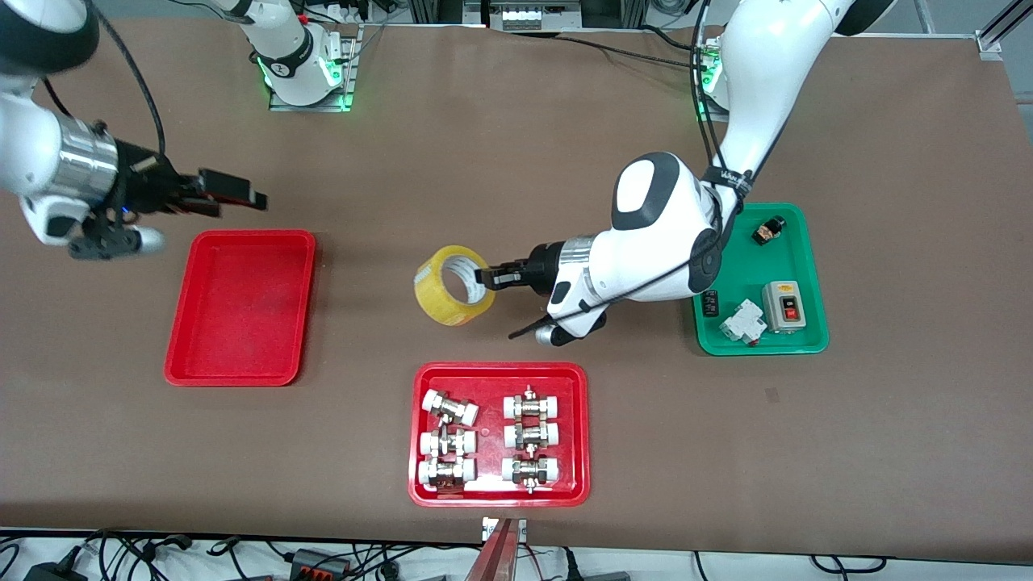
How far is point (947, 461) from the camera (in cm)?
100.5
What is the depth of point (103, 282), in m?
1.128
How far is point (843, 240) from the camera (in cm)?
115.5
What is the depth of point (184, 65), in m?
1.310
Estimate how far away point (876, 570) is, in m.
0.950
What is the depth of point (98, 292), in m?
1.120
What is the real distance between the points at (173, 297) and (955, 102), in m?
1.848
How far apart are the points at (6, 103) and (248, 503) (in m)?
0.761
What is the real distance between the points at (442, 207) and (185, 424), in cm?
67.6
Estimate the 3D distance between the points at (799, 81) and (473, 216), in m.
0.712
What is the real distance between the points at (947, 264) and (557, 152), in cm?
88.3
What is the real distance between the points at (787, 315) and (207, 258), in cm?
121.6
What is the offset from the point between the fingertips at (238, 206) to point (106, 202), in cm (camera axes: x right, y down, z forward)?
-4.2, 2.4, -17.6
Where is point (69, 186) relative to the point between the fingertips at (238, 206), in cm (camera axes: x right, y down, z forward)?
-5.6, 1.4, -20.6
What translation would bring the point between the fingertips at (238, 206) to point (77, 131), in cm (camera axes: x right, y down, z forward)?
-4.8, -3.9, -20.5
